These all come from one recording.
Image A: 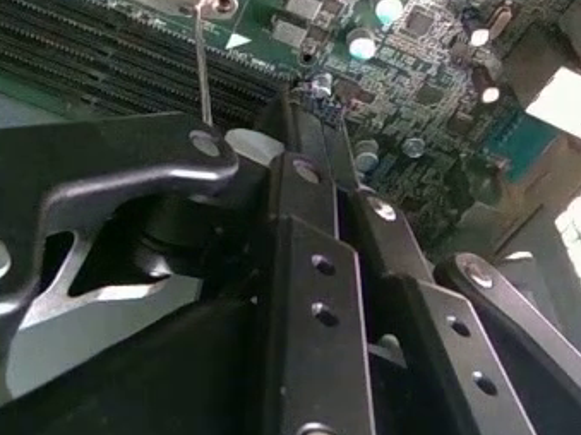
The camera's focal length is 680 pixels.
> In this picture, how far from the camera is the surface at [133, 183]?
~10 centimetres.
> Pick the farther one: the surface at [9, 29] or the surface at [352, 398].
The surface at [9, 29].
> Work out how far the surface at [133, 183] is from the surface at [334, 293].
~3 centimetres.
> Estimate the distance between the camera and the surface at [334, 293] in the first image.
~9 centimetres.
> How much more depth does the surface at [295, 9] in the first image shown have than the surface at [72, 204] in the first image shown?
~11 centimetres.
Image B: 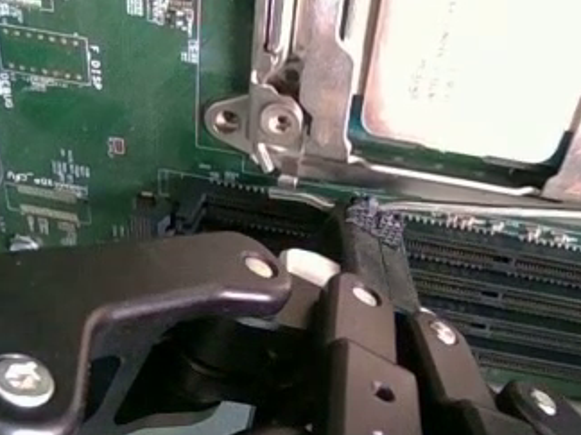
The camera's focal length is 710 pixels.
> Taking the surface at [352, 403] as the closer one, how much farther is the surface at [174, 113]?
~7 centimetres.
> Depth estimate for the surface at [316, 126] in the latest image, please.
~14 centimetres.
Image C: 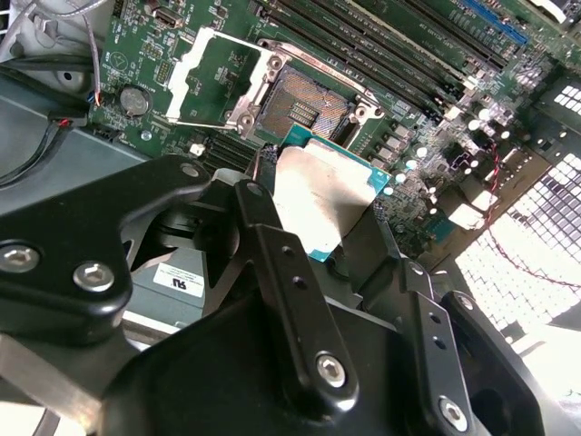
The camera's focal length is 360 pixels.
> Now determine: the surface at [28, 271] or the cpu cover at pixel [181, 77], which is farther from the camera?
The cpu cover at pixel [181, 77].
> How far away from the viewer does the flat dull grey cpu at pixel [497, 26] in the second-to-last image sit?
~13 centimetres.
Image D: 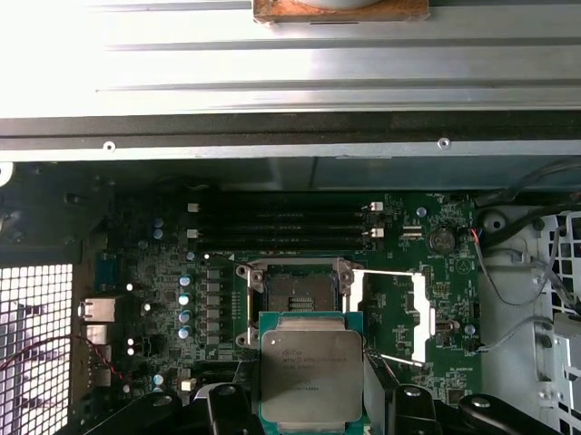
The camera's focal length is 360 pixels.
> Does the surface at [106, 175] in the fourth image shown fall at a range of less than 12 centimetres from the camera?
No.
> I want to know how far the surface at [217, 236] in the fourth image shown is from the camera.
~29 centimetres.
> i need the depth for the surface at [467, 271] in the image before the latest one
~28 centimetres.
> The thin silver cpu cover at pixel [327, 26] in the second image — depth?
~13 centimetres.
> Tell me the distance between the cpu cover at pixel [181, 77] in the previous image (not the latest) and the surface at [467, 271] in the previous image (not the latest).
~25 centimetres.
